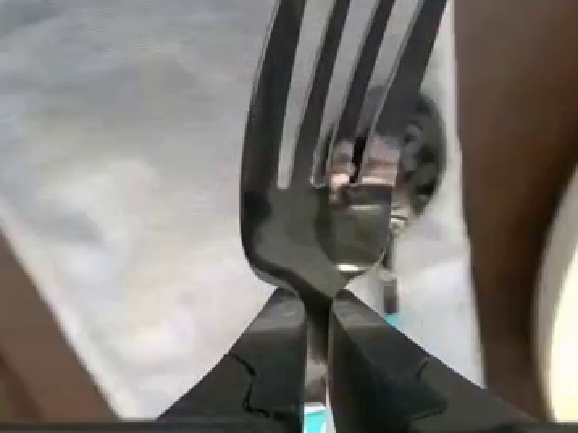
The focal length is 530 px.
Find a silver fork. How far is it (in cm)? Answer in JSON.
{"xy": [312, 223], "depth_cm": 10.3}
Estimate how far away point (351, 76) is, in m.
0.110
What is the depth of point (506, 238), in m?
0.167
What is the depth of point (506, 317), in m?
0.185
